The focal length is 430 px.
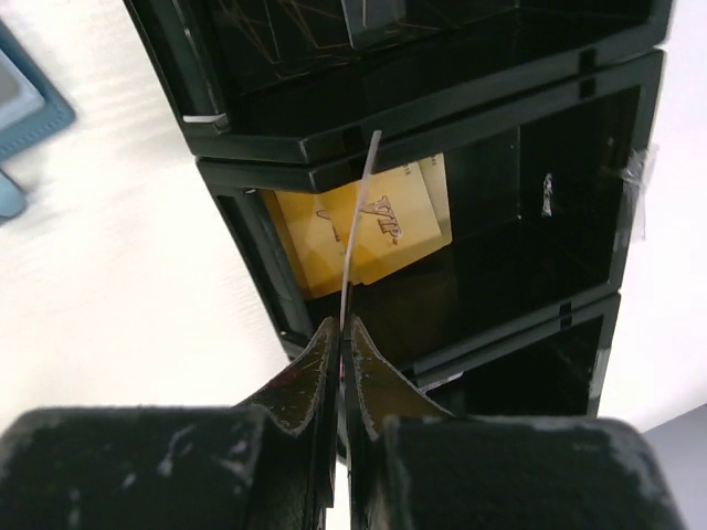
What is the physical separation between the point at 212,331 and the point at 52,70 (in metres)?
0.151

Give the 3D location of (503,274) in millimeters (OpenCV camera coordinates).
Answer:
(86, 3, 247)

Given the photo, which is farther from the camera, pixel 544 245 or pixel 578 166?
pixel 544 245

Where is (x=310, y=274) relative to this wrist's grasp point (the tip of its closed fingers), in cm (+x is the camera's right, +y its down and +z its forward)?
(-2.0, -1.7, 9.8)

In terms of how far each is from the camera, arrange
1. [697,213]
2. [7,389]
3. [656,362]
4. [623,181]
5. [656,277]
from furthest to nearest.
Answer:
[656,362] → [656,277] → [697,213] → [7,389] → [623,181]

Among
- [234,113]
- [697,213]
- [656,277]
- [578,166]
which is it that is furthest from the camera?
[656,277]

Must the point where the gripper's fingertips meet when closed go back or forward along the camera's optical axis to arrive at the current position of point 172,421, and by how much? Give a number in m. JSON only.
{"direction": "back", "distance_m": 0.116}

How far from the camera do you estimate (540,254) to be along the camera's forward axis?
25.3 centimetres

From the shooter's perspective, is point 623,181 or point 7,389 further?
point 7,389

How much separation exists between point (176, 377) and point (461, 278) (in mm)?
185

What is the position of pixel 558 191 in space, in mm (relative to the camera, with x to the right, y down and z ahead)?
(112, -42, 235)

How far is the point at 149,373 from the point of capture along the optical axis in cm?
26.2

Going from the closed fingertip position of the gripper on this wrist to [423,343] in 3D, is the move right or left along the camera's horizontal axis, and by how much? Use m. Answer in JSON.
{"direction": "right", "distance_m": 0.039}

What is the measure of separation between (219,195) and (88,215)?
71mm

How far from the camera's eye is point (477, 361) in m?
0.222

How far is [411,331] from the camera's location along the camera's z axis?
0.228m

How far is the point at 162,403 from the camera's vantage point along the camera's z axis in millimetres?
277

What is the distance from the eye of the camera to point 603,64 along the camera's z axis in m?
0.157

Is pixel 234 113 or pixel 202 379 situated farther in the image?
pixel 202 379

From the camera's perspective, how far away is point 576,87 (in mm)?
155

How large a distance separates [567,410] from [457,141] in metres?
0.240

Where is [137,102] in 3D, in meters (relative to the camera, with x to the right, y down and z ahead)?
(-0.093, -0.072, 0.185)

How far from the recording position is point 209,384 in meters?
0.280

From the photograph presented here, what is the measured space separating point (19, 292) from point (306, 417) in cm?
21.4

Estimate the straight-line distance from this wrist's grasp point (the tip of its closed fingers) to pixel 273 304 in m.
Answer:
0.083

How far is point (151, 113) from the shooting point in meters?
0.188

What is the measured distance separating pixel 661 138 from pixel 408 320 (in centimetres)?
22.1
